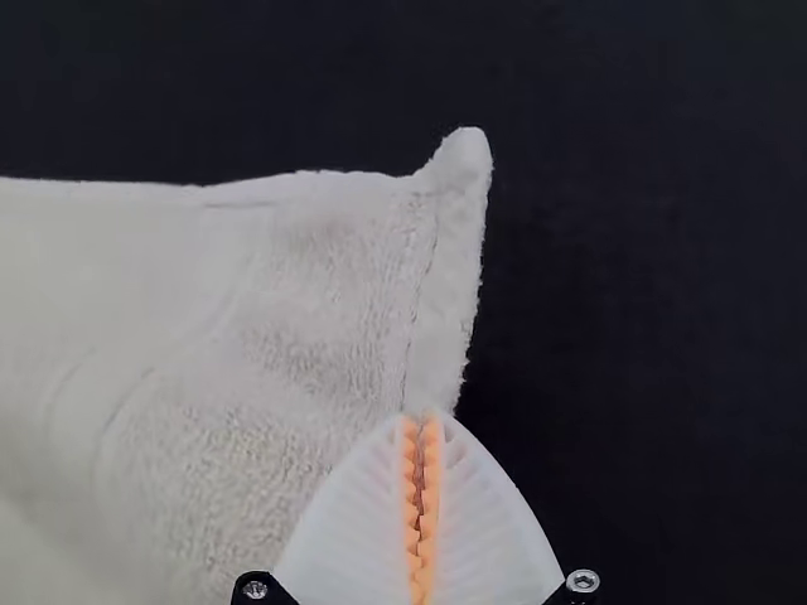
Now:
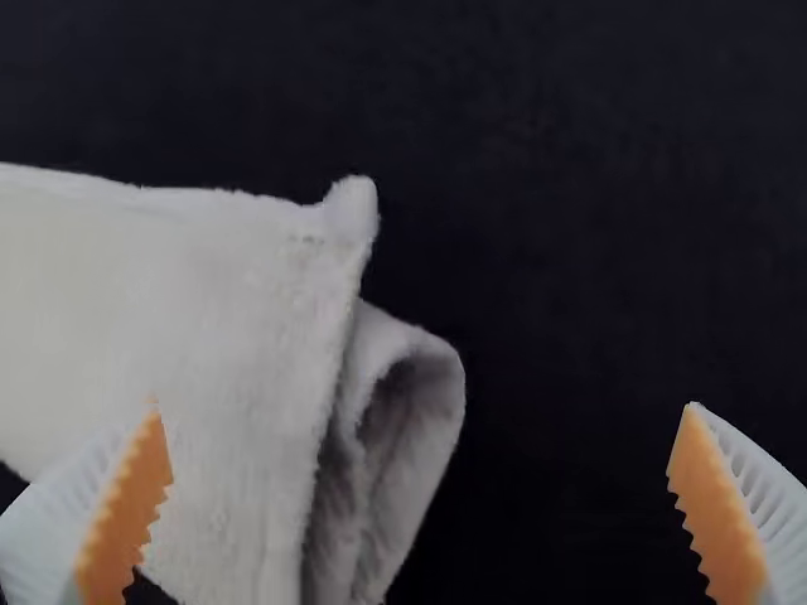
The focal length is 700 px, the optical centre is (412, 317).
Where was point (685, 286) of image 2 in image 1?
out of view
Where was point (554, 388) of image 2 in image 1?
out of view
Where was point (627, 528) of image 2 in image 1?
out of view
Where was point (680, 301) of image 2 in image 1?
out of view
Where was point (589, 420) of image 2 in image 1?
out of view
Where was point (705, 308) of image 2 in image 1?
out of view
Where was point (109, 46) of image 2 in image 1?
out of view
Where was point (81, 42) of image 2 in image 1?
out of view
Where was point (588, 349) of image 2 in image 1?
out of view
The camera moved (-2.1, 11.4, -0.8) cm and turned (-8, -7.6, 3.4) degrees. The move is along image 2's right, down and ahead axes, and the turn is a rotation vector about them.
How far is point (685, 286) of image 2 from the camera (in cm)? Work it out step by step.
Match in image 1: out of view, so can't triangulate
Depth ≈ 14.7 cm
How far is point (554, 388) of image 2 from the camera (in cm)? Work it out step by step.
Match in image 1: out of view, so can't triangulate
Depth ≈ 15.2 cm
